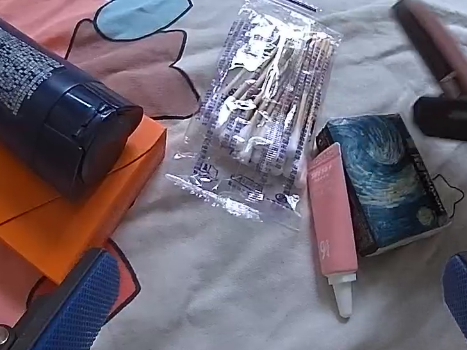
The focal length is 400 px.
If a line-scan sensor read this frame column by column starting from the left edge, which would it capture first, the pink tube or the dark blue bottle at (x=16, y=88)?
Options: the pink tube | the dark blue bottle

the dark blue bottle

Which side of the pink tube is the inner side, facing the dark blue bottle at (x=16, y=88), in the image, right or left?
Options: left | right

left

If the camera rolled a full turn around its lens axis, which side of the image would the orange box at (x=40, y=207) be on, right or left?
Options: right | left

left

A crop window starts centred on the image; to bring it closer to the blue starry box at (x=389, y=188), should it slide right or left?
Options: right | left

right

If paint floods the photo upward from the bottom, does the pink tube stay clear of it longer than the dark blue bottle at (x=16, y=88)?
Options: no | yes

no

